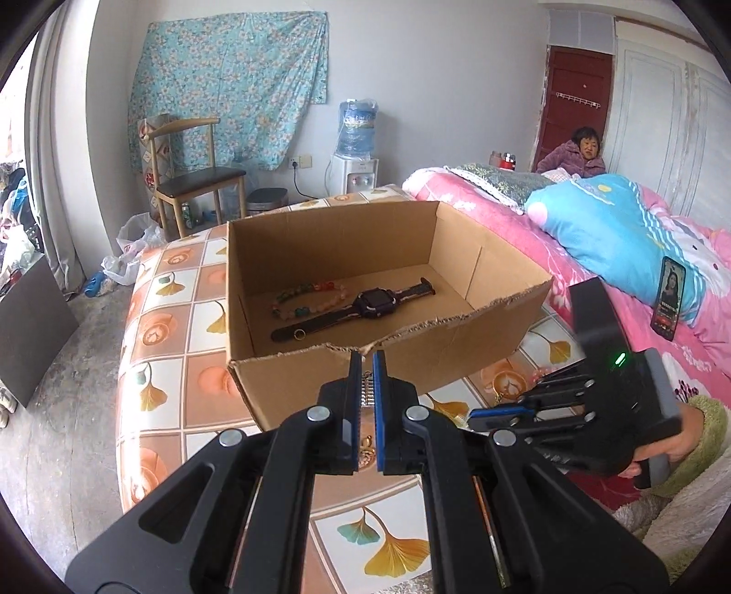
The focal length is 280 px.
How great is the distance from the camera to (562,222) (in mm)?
469

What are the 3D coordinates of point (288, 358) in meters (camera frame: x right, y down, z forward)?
(-0.045, 0.038, 0.152)

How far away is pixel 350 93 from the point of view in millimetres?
1582

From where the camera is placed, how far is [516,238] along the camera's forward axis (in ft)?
1.706

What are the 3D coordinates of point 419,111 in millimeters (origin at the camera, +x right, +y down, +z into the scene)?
(399, -1394, 1832)

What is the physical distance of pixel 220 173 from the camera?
3.635ft

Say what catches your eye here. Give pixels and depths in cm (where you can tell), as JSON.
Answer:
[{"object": "multicoloured bead bracelet", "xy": [306, 296]}, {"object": "tiled worktop", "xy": [177, 315], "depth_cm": 31.3}, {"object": "black watch", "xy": [360, 309], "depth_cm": 34.0}, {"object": "cardboard box", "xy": [479, 273], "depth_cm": 34.8}]

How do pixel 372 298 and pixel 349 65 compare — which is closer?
pixel 372 298

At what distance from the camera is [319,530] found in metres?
0.150

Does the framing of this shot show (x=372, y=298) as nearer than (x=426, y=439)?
No

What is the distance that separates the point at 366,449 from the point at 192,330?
248 millimetres

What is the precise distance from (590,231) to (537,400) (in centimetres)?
42.7

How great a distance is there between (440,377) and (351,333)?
116 mm

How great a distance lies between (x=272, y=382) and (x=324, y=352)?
0.131ft

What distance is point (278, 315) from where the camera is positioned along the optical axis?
0.330 m

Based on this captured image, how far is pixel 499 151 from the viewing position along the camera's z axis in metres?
2.319

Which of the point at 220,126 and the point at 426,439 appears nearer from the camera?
the point at 426,439

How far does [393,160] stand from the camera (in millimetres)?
2020
